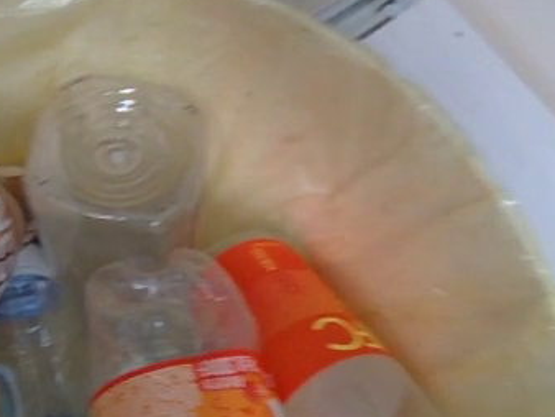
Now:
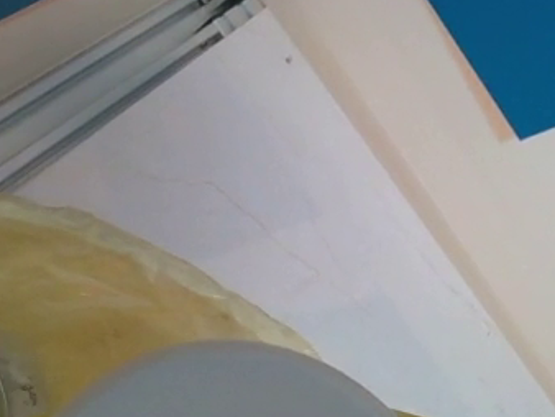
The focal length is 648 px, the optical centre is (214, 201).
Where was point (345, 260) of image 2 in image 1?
[529, 214]
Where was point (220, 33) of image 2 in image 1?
[391, 16]
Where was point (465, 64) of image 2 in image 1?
out of view
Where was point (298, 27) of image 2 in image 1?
[469, 4]
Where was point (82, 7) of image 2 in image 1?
out of view
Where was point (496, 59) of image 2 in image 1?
out of view
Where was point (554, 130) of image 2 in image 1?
out of view
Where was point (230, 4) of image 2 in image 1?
out of view
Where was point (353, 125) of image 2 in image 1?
[533, 91]
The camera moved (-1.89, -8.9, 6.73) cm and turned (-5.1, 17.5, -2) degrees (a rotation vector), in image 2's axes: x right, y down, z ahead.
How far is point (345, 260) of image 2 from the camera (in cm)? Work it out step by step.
In image 1: (529, 214)
Lens distortion: small
Corrected for the turn = (529, 214) rotated by (5.1, -17.5, 2) degrees = (311, 164)
Disparity in y = 164 - 260 = -96 px
Pixels from centre = 164 - 201 = -37 px
Depth = (focal length * move down - pixels from centre * move ahead) / disparity = (648 * (-8.9) - (-37) * 6.73) / (-96) = (-5767.2 - (-249.01)) / (-96) = -5518.19 / (-96) = 57.5 cm
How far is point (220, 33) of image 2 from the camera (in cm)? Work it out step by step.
In image 1: (391, 16)
Lens distortion: small
Corrected for the turn = (391, 16) rotated by (5.1, -17.5, 2) degrees = (198, -38)
Disparity in y = -38 - 33 = -71 px
Pixels from centre = -38 - 201 = -239 px
Depth = (focal length * move down - pixels from centre * move ahead) / disparity = (648 * (-8.9) - (-239) * 6.73) / (-71) = (-5767.2 - (-1608.47)) / (-71) = -4158.73 / (-71) = 58.6 cm
